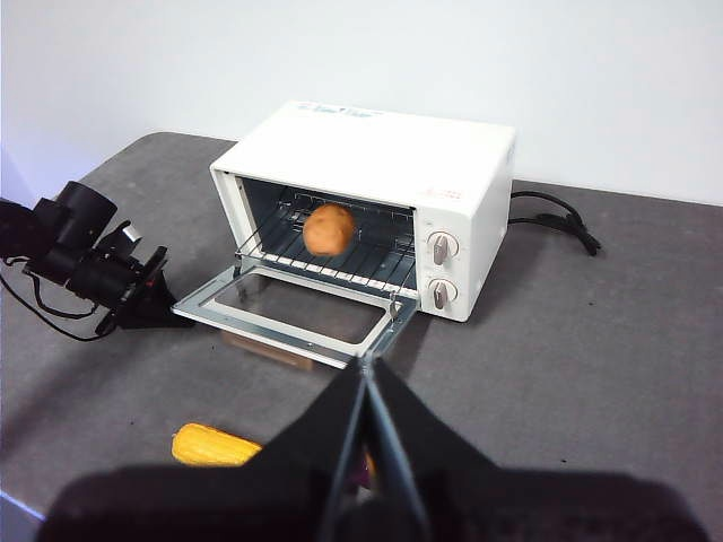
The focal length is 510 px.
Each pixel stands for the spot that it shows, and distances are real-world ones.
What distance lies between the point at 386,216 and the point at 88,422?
0.459 m

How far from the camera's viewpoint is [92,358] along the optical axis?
2.312 feet

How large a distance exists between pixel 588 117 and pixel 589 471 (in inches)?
22.13

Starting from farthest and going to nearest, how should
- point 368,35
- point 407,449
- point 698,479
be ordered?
point 368,35 > point 698,479 > point 407,449

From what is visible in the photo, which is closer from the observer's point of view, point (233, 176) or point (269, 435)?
point (269, 435)

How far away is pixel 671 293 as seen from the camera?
712 mm

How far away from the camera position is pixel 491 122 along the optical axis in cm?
90.2

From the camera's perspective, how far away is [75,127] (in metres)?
1.301

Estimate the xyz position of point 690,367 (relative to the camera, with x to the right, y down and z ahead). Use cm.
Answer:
(38.8, 11.9, 62.1)

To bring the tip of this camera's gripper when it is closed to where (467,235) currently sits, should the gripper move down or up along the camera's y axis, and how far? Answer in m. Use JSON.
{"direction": "up", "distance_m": 0.064}

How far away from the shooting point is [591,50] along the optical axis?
2.522ft

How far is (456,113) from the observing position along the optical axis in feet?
3.002

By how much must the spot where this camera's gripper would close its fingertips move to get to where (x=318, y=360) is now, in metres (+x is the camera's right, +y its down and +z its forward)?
(-0.065, 0.087, 0.494)

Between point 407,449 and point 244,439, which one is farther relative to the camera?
point 244,439

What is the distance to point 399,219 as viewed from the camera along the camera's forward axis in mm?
696

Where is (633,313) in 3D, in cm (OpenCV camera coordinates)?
(35.4, 5.9, 69.0)

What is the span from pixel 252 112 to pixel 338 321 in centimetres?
57.9

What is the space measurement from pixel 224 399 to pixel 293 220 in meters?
0.274

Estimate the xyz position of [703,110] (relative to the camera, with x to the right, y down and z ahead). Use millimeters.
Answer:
(499, -240, 766)

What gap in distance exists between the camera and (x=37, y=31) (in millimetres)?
1138

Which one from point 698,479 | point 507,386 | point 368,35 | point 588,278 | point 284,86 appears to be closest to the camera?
point 698,479

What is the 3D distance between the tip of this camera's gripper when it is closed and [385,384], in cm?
2.4

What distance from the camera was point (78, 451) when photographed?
60.3cm

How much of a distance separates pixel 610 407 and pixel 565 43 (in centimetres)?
53.6

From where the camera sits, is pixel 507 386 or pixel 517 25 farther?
pixel 517 25

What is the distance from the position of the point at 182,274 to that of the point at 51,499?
35.8 centimetres

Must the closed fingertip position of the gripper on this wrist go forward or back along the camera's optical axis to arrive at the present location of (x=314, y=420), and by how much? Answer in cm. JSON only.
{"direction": "back", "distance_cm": 4.0}
